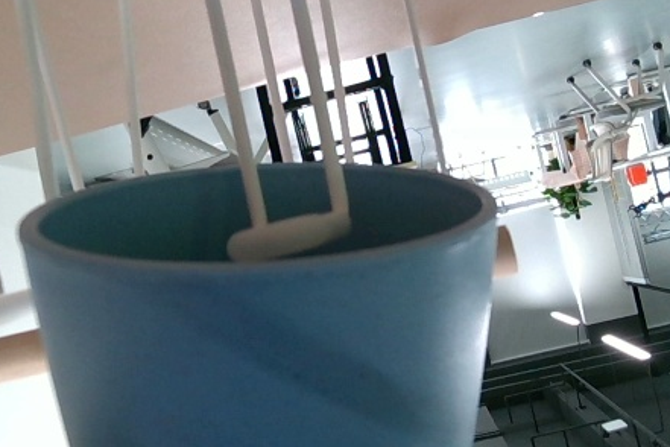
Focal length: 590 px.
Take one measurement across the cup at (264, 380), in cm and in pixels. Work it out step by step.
True size ≈ 6.6 cm
Edges: (53, 380), (480, 380)
Size in pixels = 480 - 53 = 427 px
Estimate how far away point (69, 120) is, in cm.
48.9
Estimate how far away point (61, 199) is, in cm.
10.1
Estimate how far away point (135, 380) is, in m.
0.077
